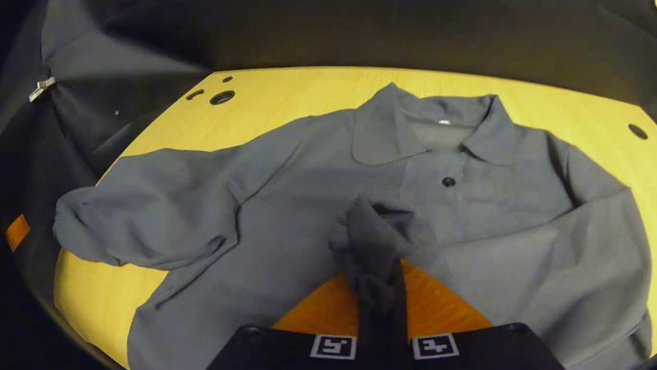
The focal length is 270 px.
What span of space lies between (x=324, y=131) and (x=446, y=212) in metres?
0.18

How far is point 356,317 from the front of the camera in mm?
92

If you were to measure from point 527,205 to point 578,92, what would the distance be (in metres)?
0.42

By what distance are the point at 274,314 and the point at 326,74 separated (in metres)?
0.46

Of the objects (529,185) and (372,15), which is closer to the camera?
(529,185)

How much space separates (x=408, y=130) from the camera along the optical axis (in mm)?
308

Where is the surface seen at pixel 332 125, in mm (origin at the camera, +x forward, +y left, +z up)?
(329, -4, 85)

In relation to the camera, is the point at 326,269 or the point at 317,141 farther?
the point at 317,141

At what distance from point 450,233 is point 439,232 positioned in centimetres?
1.1

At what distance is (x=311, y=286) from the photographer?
207 mm

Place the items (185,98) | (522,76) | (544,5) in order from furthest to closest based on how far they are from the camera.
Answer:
1. (185,98)
2. (522,76)
3. (544,5)

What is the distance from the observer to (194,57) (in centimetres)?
48.5

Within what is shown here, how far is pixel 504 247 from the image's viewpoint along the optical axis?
191mm

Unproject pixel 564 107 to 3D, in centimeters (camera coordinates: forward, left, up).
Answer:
(31.5, -42.7, 15.0)

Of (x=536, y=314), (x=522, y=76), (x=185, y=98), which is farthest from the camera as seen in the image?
(x=185, y=98)

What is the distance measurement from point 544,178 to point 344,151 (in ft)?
0.80

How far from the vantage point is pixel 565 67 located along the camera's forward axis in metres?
0.29

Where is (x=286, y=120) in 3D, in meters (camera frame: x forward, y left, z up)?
(0.393, 0.067, 0.111)

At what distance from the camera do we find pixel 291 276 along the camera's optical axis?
0.712ft

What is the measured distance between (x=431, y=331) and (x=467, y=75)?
49.5 centimetres

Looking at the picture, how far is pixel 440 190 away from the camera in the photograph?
0.822 ft

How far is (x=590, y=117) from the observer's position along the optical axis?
0.29m

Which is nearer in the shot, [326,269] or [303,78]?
[326,269]
